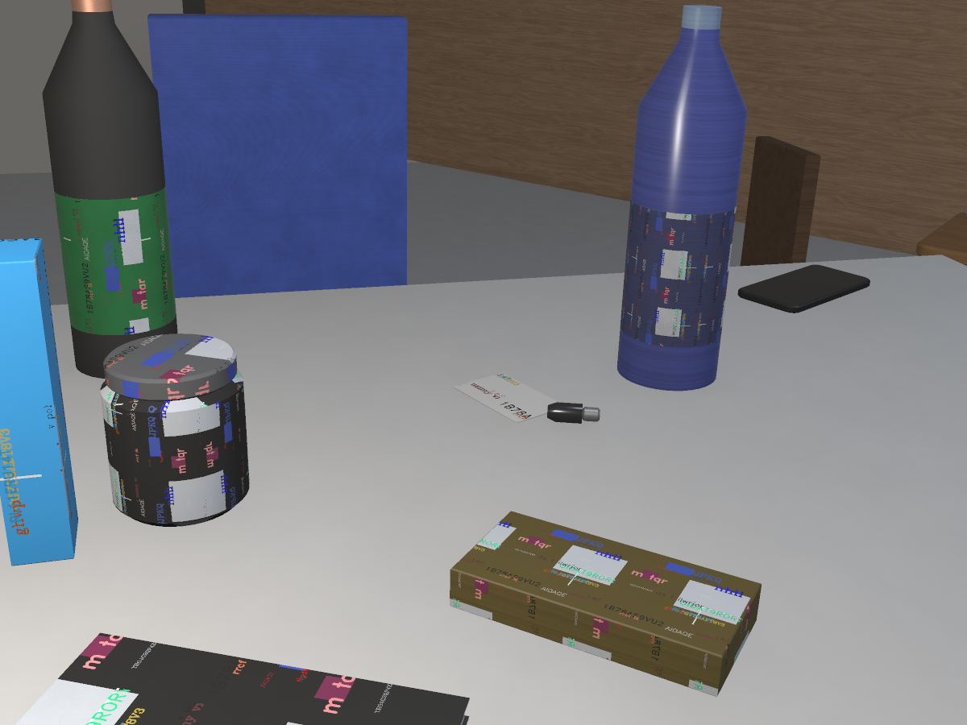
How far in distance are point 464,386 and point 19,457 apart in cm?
39.0

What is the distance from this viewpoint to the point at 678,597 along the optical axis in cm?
60.4

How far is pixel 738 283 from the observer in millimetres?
1218

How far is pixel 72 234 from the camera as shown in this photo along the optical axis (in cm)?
88.2

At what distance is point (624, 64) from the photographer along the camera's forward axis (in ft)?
14.946

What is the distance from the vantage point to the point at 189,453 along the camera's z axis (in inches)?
26.96

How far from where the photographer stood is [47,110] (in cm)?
85.4

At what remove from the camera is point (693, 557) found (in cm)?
69.0

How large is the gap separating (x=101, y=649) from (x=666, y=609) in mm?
300

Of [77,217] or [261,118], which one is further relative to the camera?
[261,118]

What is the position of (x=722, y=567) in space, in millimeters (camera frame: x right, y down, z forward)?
(149, 128, 681)

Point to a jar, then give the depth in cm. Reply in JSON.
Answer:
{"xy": [175, 428], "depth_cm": 67.5}

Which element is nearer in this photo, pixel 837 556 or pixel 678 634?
pixel 678 634

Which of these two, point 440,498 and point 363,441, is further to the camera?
point 363,441

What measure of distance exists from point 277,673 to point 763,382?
1.813 feet

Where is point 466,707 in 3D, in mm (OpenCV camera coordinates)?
(-9, 169, 535)

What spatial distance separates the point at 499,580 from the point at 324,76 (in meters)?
1.748

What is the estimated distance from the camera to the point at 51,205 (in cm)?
440.0
